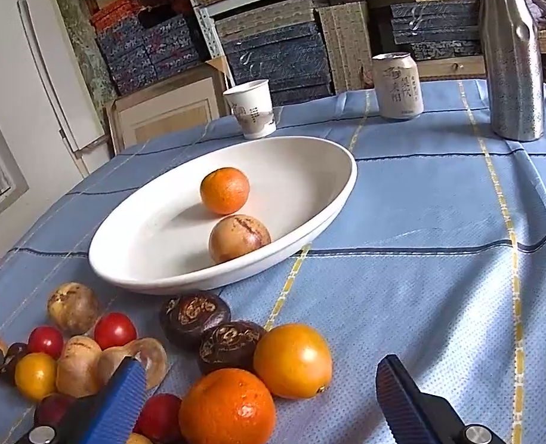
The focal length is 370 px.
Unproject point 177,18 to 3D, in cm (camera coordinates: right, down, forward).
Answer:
(-40.4, -90.1, 139.9)

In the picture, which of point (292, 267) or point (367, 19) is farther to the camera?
point (367, 19)

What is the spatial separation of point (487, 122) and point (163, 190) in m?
0.416

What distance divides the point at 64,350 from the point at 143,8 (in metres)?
1.765

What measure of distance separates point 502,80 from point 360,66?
1046 millimetres

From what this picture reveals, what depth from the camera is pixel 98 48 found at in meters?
1.559

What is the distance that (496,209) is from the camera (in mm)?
255

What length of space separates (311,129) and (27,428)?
50.6 cm

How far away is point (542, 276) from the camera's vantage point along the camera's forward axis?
0.180 metres

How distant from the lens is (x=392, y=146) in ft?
1.337

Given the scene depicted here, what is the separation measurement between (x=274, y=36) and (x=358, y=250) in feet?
4.185

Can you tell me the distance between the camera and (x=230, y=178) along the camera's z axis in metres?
0.338

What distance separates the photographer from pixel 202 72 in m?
1.382

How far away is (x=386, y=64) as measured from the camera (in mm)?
445

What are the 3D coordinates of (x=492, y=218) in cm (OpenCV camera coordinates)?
(16.8, -0.7, 24.7)

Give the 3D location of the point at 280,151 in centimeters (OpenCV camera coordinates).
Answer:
(0.9, -8.0, 41.3)

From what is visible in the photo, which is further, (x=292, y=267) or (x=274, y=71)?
(x=274, y=71)

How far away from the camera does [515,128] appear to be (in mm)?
346

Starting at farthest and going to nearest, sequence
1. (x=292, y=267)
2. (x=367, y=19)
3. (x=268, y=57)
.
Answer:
(x=268, y=57)
(x=367, y=19)
(x=292, y=267)

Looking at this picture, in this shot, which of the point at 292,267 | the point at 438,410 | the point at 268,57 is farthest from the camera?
the point at 268,57

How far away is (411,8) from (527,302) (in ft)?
4.120

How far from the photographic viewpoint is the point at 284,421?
6.39 inches

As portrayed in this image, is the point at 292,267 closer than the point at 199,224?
Yes
